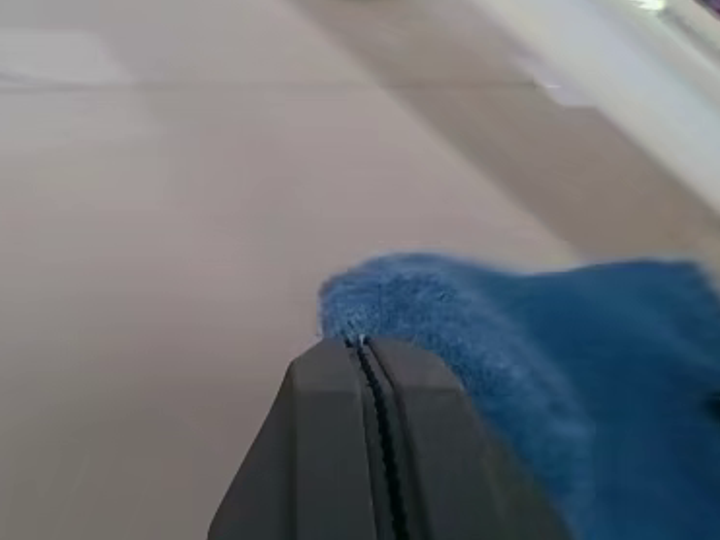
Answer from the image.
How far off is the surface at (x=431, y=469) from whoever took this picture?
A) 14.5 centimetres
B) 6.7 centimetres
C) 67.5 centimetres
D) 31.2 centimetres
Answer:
B
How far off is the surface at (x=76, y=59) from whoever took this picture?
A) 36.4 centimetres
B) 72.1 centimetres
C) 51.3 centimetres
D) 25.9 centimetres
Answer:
D
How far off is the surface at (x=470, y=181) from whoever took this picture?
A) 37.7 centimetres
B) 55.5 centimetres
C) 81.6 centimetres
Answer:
A
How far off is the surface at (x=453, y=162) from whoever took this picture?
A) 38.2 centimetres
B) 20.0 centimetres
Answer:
A
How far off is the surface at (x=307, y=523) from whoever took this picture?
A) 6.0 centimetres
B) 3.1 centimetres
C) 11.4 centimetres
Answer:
A
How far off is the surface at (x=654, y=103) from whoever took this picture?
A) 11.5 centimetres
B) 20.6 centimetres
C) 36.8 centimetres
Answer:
C
